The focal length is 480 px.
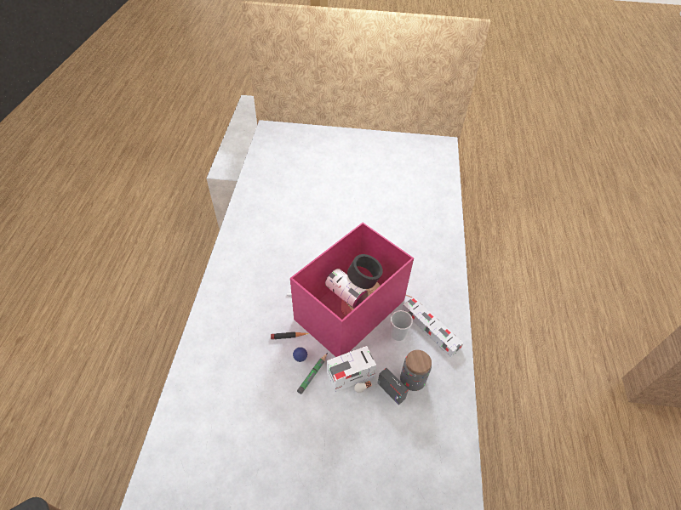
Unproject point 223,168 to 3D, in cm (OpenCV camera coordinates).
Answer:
(-57.3, -42.3, 236.4)

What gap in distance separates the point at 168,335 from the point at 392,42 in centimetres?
165.3

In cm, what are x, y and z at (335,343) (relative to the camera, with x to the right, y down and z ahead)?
(-1.3, 25.2, 137.0)

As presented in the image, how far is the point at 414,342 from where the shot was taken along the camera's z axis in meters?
1.468

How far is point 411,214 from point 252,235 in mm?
591

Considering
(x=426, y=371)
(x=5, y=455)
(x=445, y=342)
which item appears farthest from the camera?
(x=5, y=455)

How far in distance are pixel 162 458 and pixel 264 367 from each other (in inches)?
13.68

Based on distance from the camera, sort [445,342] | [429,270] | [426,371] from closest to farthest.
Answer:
1. [426,371]
2. [445,342]
3. [429,270]

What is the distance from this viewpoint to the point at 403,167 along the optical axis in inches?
77.55

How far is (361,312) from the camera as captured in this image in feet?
4.330

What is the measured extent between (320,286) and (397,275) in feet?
0.865

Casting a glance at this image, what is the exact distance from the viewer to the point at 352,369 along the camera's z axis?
4.336 ft

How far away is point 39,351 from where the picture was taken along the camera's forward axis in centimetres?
226.3

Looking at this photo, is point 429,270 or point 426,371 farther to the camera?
point 429,270

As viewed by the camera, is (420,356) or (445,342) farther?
(445,342)

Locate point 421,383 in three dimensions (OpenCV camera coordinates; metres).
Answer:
(0.224, 0.355, 1.332)

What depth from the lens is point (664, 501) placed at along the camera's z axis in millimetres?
1923

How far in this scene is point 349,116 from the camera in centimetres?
208.3

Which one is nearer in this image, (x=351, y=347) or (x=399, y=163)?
(x=351, y=347)

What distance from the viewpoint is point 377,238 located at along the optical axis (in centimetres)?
146.0

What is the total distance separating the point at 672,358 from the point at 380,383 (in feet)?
4.304

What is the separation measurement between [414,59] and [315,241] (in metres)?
0.809

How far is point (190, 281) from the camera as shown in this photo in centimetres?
253.5
